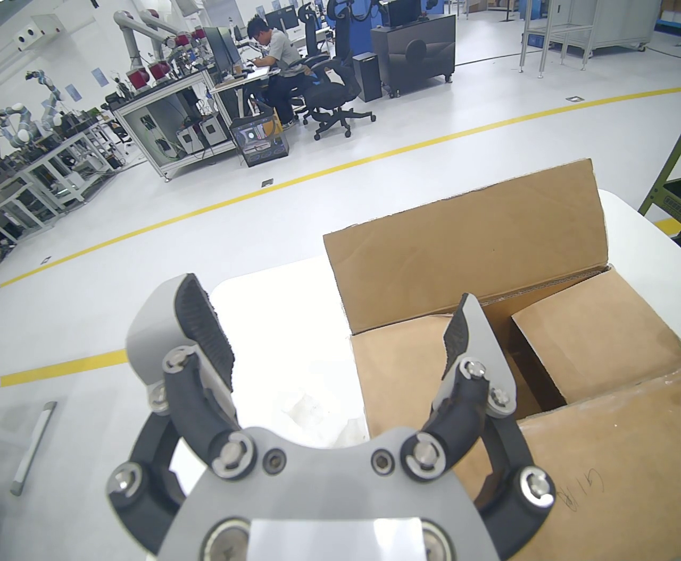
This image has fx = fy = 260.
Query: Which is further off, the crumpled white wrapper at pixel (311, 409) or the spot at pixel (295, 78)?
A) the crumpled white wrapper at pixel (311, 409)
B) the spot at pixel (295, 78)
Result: B) the spot at pixel (295, 78)
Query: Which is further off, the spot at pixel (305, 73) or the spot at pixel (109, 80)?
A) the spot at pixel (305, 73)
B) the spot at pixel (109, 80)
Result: B) the spot at pixel (109, 80)
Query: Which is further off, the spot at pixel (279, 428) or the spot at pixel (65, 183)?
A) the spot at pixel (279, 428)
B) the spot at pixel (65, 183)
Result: B) the spot at pixel (65, 183)
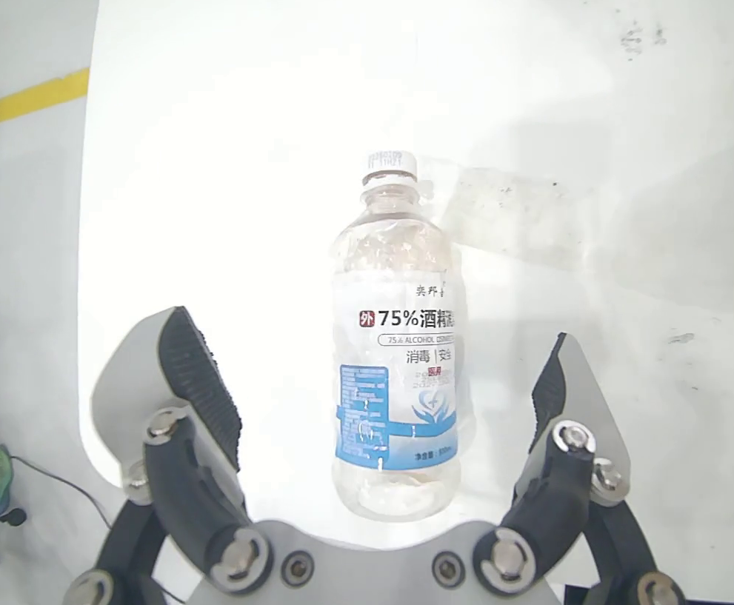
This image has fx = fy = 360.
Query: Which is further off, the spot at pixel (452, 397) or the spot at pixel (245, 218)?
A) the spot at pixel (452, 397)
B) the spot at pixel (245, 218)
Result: B) the spot at pixel (245, 218)
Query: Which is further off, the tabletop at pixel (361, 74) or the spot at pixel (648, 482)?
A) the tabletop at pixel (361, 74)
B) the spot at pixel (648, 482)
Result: A) the tabletop at pixel (361, 74)
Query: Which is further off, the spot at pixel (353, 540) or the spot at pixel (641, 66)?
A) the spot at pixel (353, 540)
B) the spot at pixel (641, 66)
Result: A) the spot at pixel (353, 540)
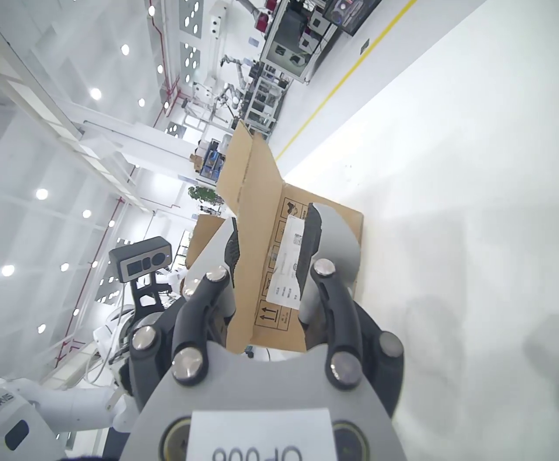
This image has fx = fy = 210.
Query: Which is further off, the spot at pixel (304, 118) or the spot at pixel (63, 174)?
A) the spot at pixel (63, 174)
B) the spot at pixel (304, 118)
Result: A) the spot at pixel (63, 174)
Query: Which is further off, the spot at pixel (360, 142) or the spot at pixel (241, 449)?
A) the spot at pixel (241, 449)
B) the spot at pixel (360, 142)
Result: B) the spot at pixel (360, 142)
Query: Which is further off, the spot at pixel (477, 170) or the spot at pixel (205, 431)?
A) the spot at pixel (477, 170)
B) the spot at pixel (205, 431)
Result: A) the spot at pixel (477, 170)
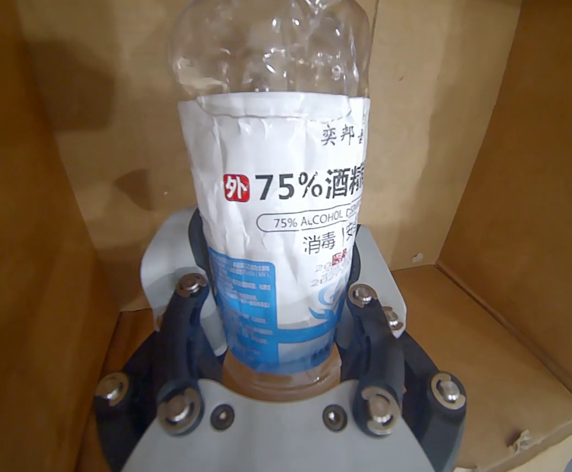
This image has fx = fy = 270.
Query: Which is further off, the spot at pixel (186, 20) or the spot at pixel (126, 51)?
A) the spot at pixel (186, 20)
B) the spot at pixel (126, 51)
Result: B) the spot at pixel (126, 51)
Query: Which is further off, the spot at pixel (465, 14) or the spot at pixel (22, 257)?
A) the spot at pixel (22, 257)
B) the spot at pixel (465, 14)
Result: B) the spot at pixel (465, 14)
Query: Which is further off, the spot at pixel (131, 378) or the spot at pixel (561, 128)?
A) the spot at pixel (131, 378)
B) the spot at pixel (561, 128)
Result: B) the spot at pixel (561, 128)
